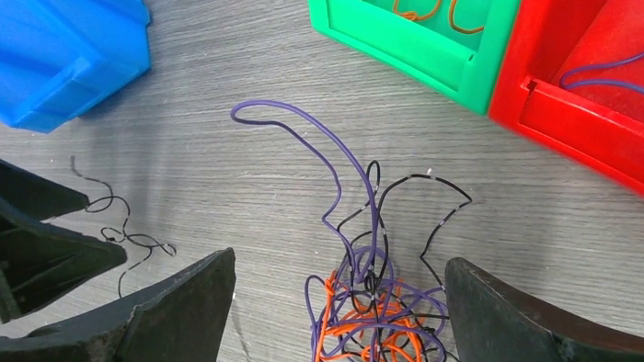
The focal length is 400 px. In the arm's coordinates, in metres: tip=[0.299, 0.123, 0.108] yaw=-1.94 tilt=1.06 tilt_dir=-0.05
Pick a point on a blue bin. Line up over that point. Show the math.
Blue bin: pixel (50, 50)
Where the gripper would land: (421, 260)
Error right in the picture ≈ -0.384 m
Error up in the picture ≈ 0.213 m
Picture right, in the arm's axes = (cos(yaw), sin(yaw)) = (cos(-1.94), sin(-1.94)) = (-0.361, -0.933)
Picture up, in the arm's axes = (-sin(yaw), cos(yaw)) = (0.933, -0.361)
Move = error right · picture right + error up · picture up = -0.384 · (-0.361, -0.933) + 0.213 · (0.933, -0.361) = (0.337, 0.281) m
New position = tip + move = (0.299, 0.123) + (0.337, 0.281) = (0.636, 0.404) m
Distance to move = √(0.337² + 0.281²) = 0.439 m
Lined up to begin with (within 0.02 m)? 0.439 ≥ 0.02, so no
